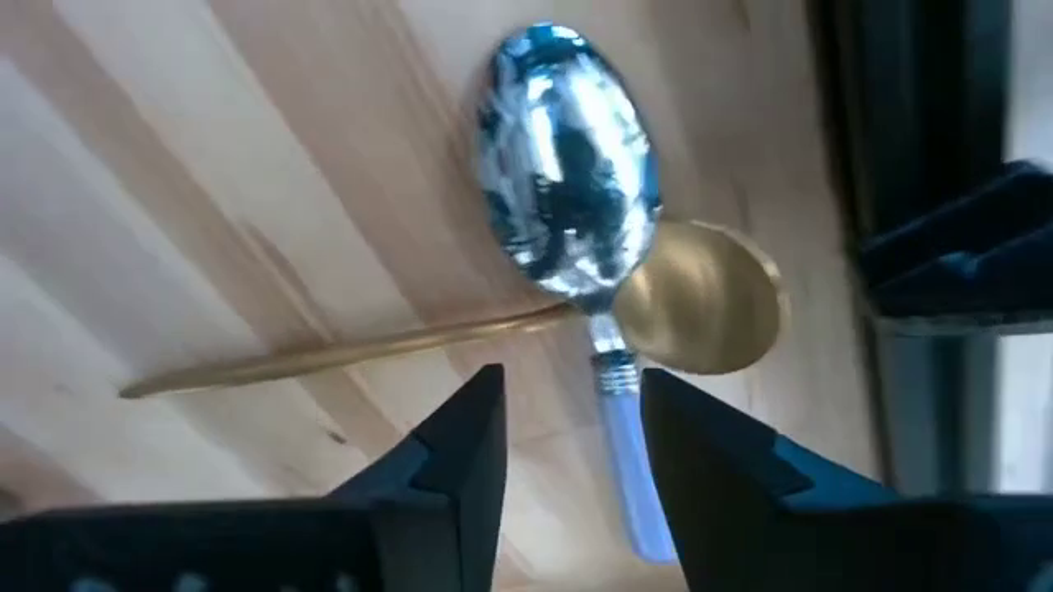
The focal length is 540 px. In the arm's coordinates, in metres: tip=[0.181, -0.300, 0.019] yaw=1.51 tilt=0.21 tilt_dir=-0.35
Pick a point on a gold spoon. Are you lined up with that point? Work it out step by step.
Gold spoon: pixel (700, 303)
Spot straight below the gripper: (587, 331)
Offset right in the picture ≈ 0.024 m
Offset up in the picture ≈ 0.010 m
Picture right, in the arm's axes = (cos(yaw), sin(yaw)) = (cos(1.51), sin(1.51)) = (0.061, 0.998)
Picture up, in the arm's axes = (-sin(yaw), cos(yaw)) = (-0.998, 0.061)
Move = offset right × picture right + offset up × picture up = 0.024 × (0.061, 0.998) + 0.010 × (-0.998, 0.061) = (-0.009, 0.025) m
Target = tip + move = (0.181, -0.300) + (-0.009, 0.025) = (0.172, -0.275) m
Length of the move = √((-0.009)² + 0.025²) = 0.027 m
Lined up (within 0.02 m)? 0.027 ≥ 0.02, so no
